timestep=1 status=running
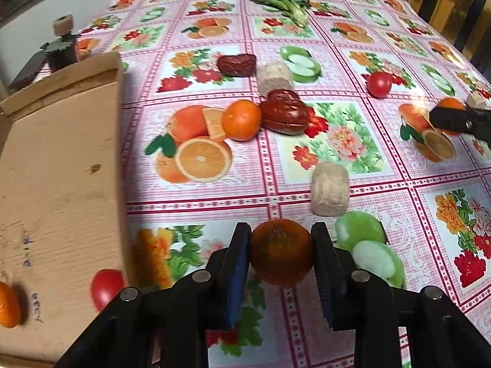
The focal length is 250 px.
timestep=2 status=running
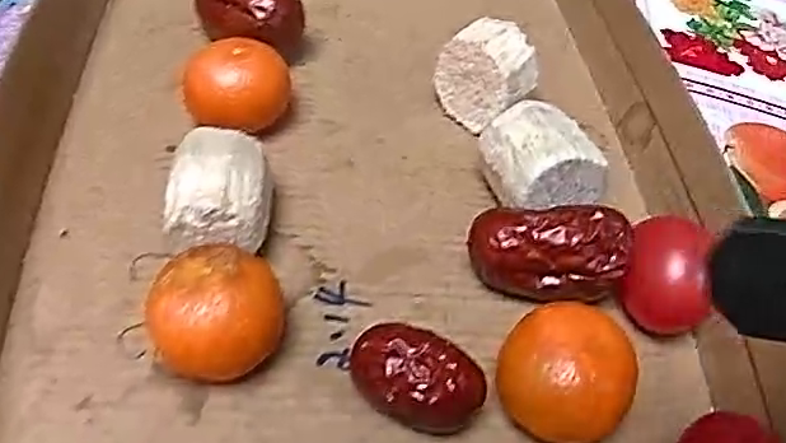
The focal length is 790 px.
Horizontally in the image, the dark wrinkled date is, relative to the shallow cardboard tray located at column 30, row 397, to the right.
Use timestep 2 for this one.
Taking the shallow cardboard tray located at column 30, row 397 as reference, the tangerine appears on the right side in the photo.
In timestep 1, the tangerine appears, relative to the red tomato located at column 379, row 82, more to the left.
